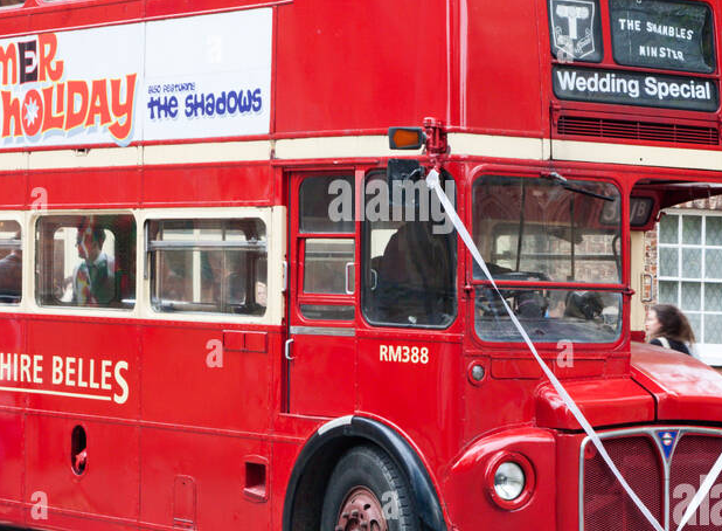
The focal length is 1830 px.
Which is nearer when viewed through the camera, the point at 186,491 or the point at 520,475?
the point at 520,475

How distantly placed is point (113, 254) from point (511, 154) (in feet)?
10.1

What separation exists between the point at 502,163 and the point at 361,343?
118cm

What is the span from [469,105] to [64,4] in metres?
3.57

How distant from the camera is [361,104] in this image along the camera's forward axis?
30.1 feet

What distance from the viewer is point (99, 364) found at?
11046 mm

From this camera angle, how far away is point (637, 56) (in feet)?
30.5

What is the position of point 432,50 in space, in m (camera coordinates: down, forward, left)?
(-1.03, 8.77, -0.34)

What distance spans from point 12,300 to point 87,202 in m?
1.11

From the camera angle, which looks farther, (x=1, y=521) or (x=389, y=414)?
(x=1, y=521)

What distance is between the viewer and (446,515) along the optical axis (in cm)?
862

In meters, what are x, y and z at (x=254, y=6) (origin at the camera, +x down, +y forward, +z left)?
(-1.39, 9.88, 0.58)

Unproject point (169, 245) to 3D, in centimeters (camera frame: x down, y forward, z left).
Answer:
(-12, 1054, 110)

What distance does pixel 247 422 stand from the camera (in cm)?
993

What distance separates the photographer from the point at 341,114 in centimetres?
930

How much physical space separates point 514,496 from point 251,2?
3102mm

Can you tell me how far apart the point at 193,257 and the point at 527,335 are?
2.32 metres

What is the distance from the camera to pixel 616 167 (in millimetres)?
9165

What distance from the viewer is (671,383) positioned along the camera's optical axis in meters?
9.21

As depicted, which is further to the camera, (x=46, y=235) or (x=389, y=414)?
(x=46, y=235)

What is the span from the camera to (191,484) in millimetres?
10288
